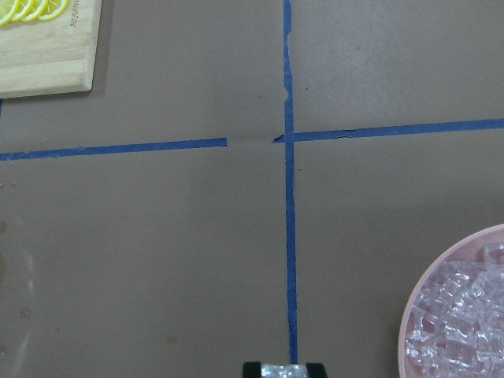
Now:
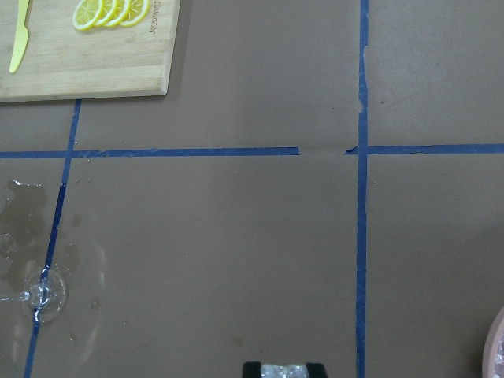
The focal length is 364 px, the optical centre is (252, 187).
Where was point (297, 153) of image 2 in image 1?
[225, 144]
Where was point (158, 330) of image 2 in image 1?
[91, 335]
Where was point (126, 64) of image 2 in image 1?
[46, 60]
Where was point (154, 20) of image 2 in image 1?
[75, 13]
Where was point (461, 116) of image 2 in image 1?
[382, 99]
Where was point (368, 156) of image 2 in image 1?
[295, 143]
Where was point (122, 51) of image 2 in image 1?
[42, 47]
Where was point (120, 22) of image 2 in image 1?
[39, 16]
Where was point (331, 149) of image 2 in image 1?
[258, 138]
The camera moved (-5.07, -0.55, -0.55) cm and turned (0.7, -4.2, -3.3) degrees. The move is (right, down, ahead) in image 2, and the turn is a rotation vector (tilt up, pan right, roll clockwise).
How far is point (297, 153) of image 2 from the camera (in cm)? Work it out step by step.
Match in image 1: (225, 144)
Lens distortion: small
With the camera's turn undone = (225, 144) rotated by (-0.7, 4.2, 3.3) degrees = (254, 148)
Parallax in x = 254 - 297 = -43 px
Pixels from centre = 254 - 252 = 2 px
Depth = (focal length * move right - pixels from centre * move ahead) / parallax = (364 * (-5.07) - 2 * (-0.55)) / (-43) = (-1845.48 - (-1.1)) / (-43) = -1844.38 / (-43) = 42.9 cm
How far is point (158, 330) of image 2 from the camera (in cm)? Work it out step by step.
Match in image 1: (91, 335)
Lens distortion: small
With the camera's turn undone = (91, 335) rotated by (-0.7, 4.2, 3.3) degrees = (113, 327)
Parallax in x = 113 - 158 = -45 px
Pixels from centre = 113 - 252 = -139 px
Depth = (focal length * move right - pixels from centre * move ahead) / parallax = (364 * (-5.07) - (-139) * (-0.55)) / (-45) = (-1845.48 - 76.45) / (-45) = -1921.93 / (-45) = 42.7 cm
